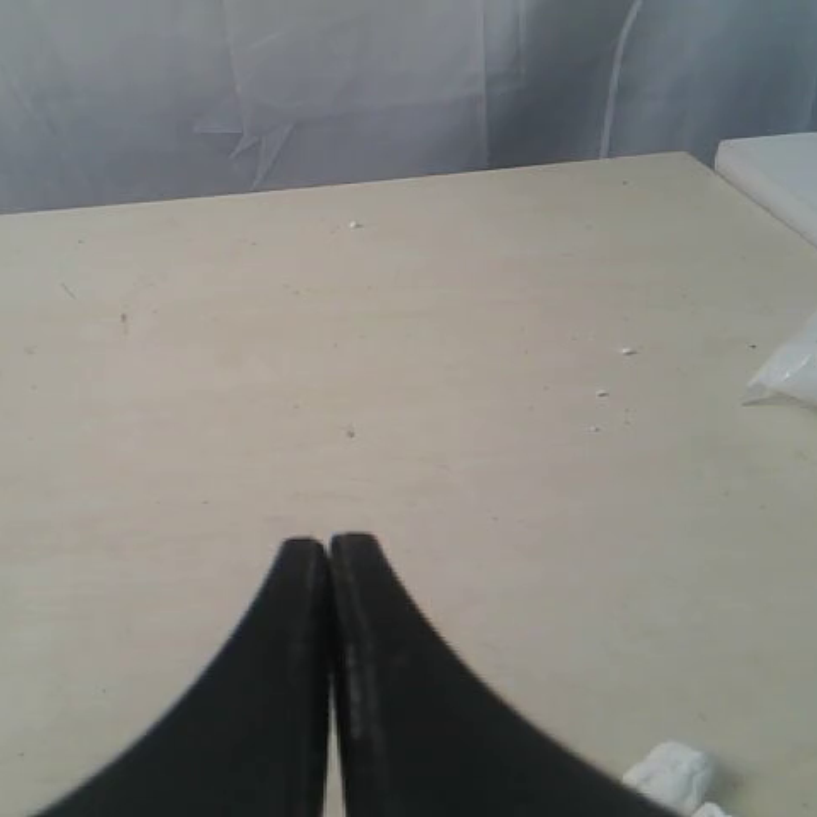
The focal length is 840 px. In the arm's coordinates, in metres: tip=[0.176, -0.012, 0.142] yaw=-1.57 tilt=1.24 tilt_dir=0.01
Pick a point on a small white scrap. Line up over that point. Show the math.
Small white scrap: at (676, 775)
Where the gripper would land: below the picture
Offset right in the picture ≈ 0.104 m
Offset up in the picture ≈ 0.050 m
Picture right, in the arm's axes = (cos(yaw), sin(yaw)) = (cos(-1.57), sin(-1.57)) = (0.001, -1.000)
Picture up, in the arm's axes = (-sin(yaw), cos(yaw)) = (1.000, 0.001)
Move = offset right * picture right + offset up * picture up = 0.104 * (0.001, -1.000) + 0.050 * (1.000, 0.001) = (0.050, -0.104) m
Goal = tip + move = (0.176, -0.012) + (0.050, -0.104) = (0.226, -0.116) m
Length of the move = sqrt(0.050^2 + (-0.104)^2) = 0.115 m
Lined up already (within 0.02 m)? 0.115 >= 0.02, so no
